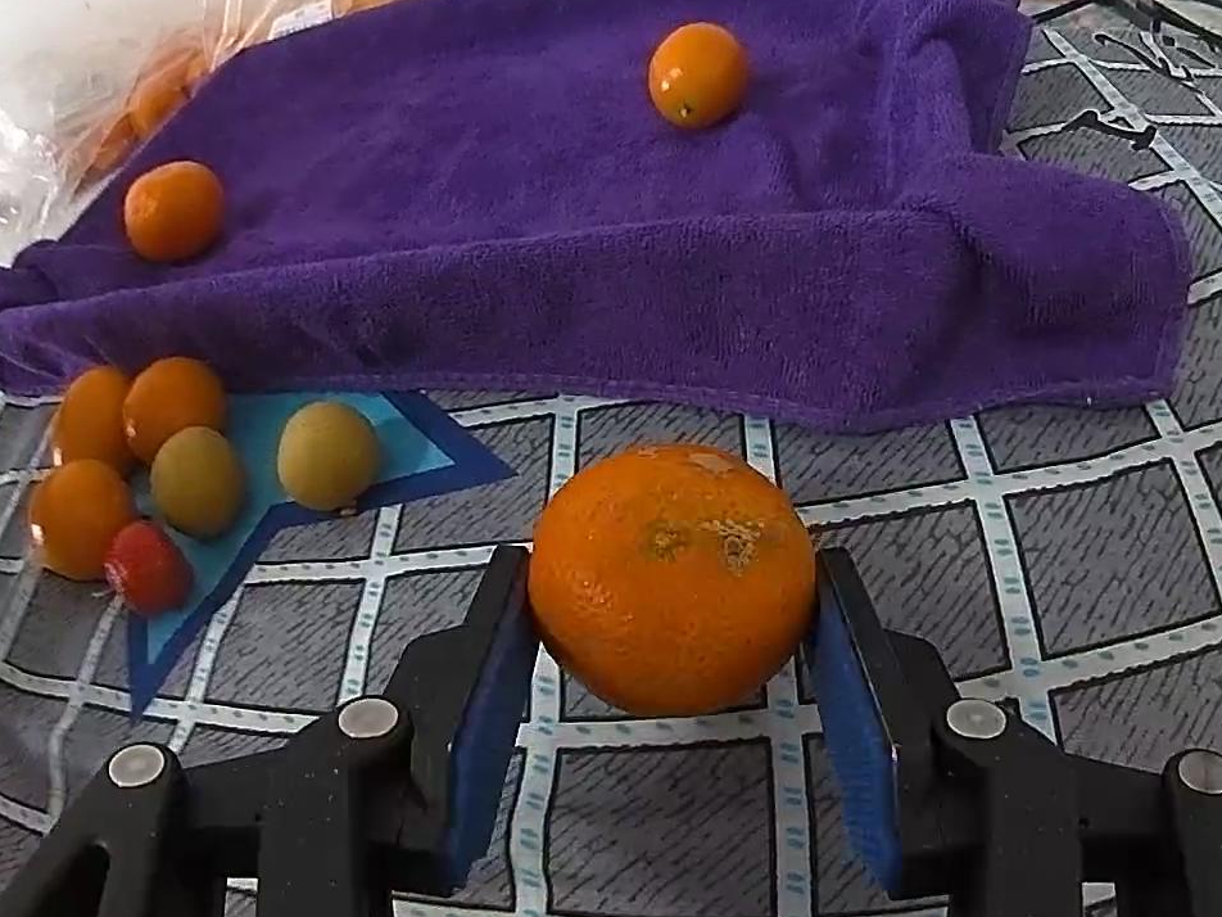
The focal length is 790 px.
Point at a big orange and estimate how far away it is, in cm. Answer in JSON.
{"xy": [673, 561], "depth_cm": 10.1}
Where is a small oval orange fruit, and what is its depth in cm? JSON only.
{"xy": [175, 208], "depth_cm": 25.3}
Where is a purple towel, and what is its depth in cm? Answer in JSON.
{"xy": [460, 185], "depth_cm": 25.7}
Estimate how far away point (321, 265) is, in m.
0.181
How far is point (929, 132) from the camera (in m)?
0.175
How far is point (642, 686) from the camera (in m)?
0.099
